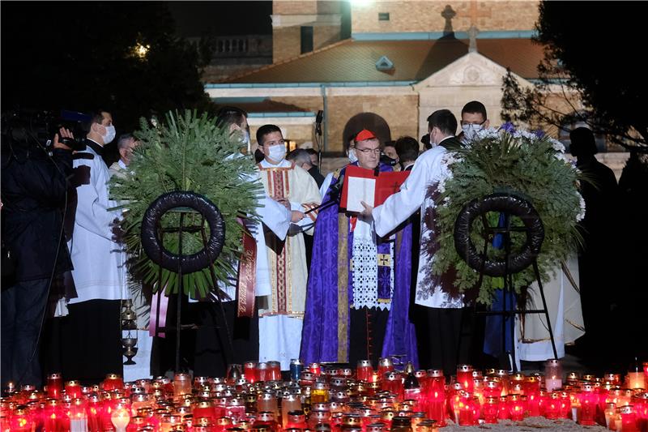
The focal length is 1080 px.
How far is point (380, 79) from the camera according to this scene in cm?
4500

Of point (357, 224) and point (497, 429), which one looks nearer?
point (497, 429)

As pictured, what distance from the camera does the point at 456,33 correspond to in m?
51.1

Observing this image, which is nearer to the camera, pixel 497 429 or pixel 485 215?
pixel 497 429

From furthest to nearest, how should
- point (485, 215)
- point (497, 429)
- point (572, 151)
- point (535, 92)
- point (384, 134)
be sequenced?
point (384, 134) → point (535, 92) → point (572, 151) → point (485, 215) → point (497, 429)

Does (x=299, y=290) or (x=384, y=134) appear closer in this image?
(x=299, y=290)

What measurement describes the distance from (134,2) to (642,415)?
78.5 feet

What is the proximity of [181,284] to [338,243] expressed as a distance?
6.50 ft

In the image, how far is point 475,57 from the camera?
1729 inches

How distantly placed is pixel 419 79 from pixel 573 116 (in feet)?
91.0

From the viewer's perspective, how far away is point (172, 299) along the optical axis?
9562mm

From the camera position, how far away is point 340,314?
9.99 meters

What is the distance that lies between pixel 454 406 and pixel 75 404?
8.30 feet

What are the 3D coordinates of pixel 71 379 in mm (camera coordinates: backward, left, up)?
(-9891, 2307, -1496)

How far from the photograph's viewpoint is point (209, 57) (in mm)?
31984

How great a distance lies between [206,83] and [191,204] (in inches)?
1400

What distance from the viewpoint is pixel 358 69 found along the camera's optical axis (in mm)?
45938

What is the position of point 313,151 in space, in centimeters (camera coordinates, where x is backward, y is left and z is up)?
(-1452, 14, 86)

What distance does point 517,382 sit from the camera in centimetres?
778

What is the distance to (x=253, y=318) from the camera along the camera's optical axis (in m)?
9.55

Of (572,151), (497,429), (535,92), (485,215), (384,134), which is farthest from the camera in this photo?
(384,134)

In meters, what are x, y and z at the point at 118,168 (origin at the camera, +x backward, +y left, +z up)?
(-10.48, 1.99, 0.46)

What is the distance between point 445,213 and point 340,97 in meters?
36.2
